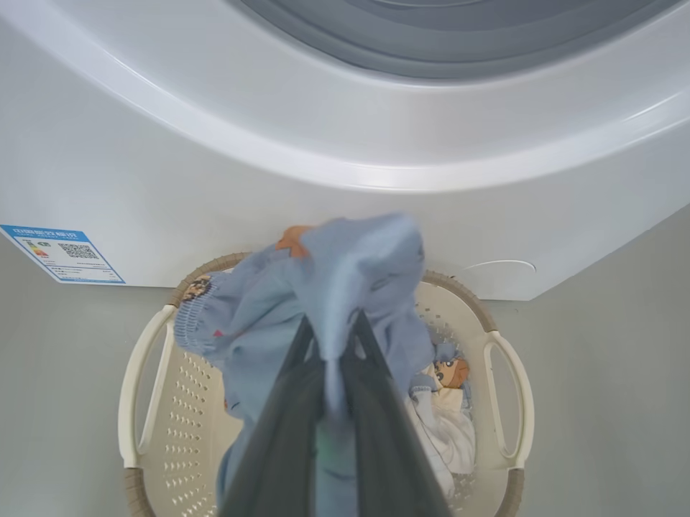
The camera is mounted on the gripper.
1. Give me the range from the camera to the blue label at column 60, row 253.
Estimated at 31.6 cm.
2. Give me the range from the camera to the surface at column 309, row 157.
Estimated at 24.5 cm.
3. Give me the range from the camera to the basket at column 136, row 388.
Estimated at 23.6 cm.
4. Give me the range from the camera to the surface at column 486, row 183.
Estimated at 26.8 cm.
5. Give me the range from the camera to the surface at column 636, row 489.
Estimated at 42.3 cm.
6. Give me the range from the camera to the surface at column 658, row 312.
Estimated at 56.5 cm.
